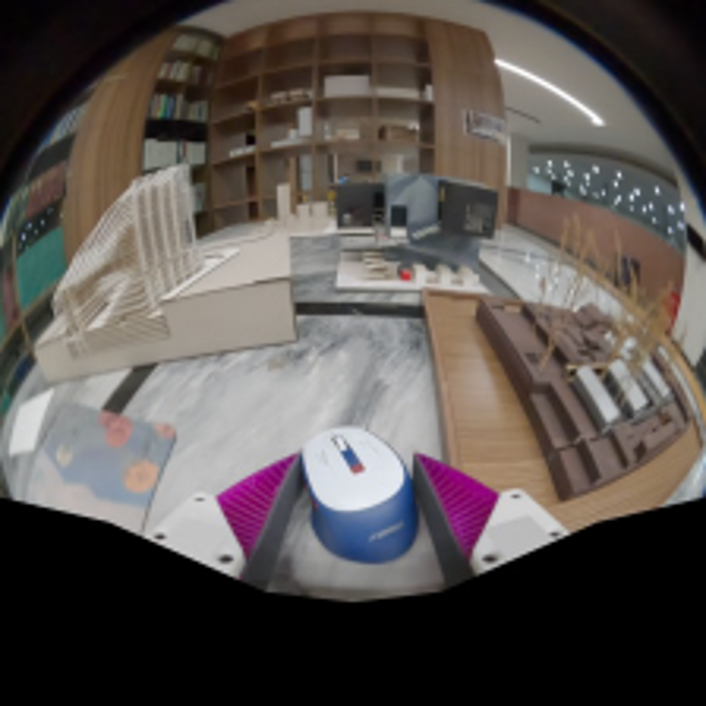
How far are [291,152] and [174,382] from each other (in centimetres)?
283.6

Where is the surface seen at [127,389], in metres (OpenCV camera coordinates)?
(-0.292, 0.048, 0.262)

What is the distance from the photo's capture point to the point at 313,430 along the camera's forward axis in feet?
0.76

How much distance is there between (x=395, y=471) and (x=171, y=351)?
1.036 ft

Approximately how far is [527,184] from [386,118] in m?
4.33

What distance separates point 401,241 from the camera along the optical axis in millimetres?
477

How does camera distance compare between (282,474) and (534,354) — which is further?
(534,354)

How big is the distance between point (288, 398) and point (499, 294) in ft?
1.50

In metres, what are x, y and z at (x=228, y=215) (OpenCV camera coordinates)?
(-1.435, -1.568, 2.650)

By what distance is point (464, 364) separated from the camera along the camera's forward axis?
29.6cm

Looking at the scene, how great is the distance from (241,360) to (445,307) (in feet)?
1.01

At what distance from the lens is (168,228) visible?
0.27 metres

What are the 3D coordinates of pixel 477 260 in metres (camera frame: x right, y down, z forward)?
(0.250, -0.186, 0.495)

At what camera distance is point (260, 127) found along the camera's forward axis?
182.4 centimetres

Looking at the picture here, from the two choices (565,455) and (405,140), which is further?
(405,140)

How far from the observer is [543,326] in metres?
0.30

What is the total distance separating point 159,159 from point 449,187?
224.7 cm

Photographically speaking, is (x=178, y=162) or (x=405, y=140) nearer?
(x=178, y=162)

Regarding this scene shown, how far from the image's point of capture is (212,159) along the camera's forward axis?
6.571ft

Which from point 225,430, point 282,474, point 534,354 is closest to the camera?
point 282,474

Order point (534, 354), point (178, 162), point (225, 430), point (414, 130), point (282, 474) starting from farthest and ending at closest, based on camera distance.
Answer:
point (414, 130), point (178, 162), point (534, 354), point (225, 430), point (282, 474)

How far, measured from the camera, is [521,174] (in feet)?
15.18

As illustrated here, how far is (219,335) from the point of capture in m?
0.31
